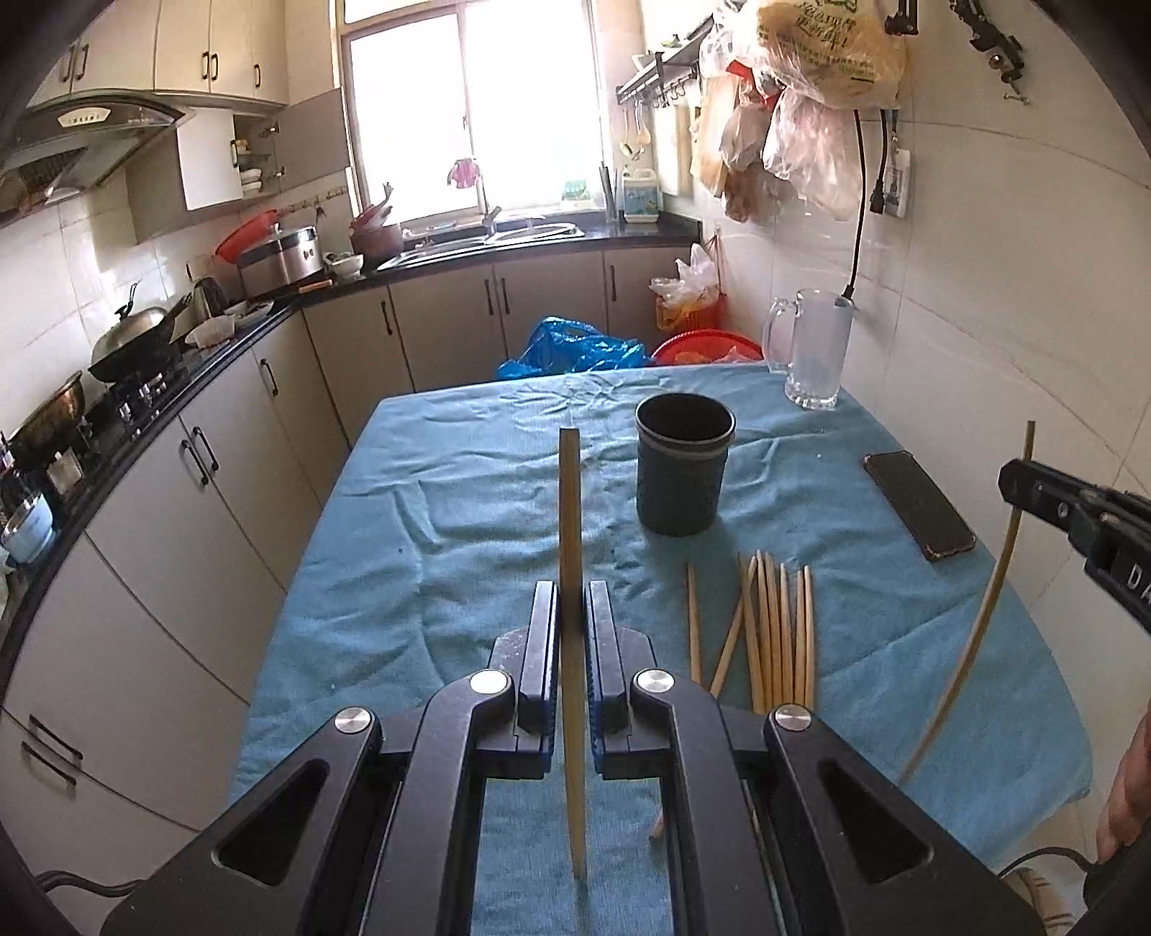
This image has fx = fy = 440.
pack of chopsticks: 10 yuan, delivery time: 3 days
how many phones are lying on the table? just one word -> one
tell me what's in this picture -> a kitchen with a table under a blue cloth, where two grippers each hold a thin wooden stick near a dark cup, a phone, a clear mug and a bunch more sticks.
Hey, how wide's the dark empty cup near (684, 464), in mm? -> approximately 72mm
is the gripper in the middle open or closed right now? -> it's closed around a thin wooden stick.
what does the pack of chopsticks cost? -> the pack of chopsticks costs 10 yuan.
